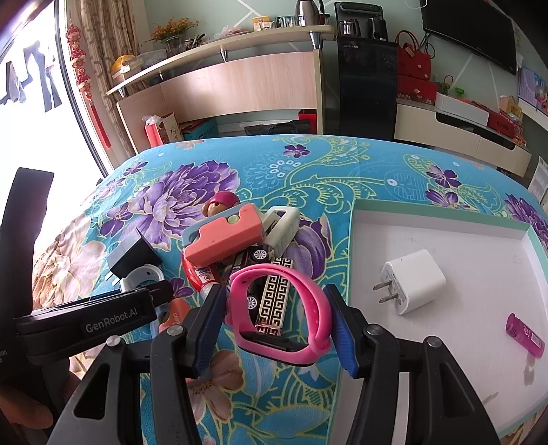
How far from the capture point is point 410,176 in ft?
0.87

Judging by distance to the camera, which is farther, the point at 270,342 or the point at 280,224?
the point at 280,224

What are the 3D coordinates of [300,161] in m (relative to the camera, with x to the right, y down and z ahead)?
(0.039, -0.092, 0.313)

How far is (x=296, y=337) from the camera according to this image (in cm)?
14.3

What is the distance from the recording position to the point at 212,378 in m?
0.12

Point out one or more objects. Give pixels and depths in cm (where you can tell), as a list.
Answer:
- small magenta USB stick (524, 335)
- black-and-gold patterned box (276, 294): 15.8 cm
- shallow white tray (478, 325)
- white charger (413, 282): 13.0 cm

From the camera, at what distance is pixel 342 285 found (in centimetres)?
17.1

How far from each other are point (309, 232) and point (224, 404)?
0.585ft

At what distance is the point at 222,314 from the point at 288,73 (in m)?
1.40

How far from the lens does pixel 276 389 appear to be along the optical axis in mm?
114

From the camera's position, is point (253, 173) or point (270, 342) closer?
point (270, 342)

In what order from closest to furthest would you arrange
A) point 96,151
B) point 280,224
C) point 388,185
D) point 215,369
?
point 215,369
point 280,224
point 388,185
point 96,151

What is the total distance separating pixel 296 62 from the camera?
40.96 inches

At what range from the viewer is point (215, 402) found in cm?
10.9

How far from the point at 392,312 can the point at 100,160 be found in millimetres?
1797

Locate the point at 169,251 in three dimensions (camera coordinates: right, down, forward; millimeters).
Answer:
(-118, 31, 221)

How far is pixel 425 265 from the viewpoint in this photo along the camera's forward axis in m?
0.14

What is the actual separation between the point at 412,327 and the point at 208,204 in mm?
225
